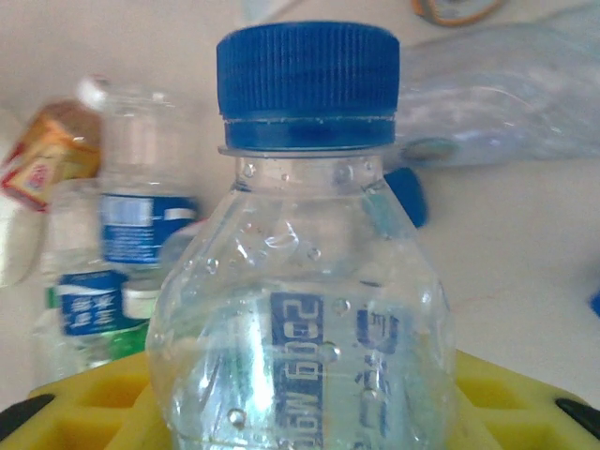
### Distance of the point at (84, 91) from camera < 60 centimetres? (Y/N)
Y.

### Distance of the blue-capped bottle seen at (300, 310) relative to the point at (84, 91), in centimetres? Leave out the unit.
30

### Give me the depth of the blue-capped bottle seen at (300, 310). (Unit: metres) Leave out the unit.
0.06

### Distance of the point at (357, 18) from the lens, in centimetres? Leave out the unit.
21

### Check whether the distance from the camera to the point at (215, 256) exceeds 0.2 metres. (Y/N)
N.

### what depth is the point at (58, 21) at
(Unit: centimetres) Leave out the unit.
37

